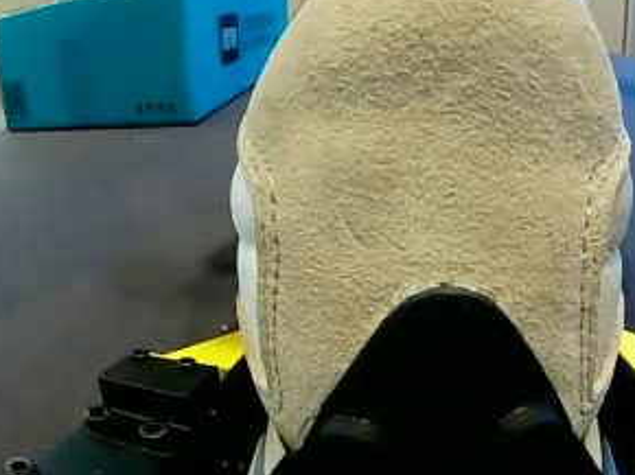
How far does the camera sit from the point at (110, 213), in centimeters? 27.4 cm.
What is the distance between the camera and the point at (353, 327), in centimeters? 7.8 cm.
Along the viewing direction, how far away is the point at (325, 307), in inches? 3.2 in.
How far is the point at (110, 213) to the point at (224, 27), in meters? 0.287 m.
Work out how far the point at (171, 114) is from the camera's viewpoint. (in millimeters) 434 mm.
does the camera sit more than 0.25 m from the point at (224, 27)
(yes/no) Yes.
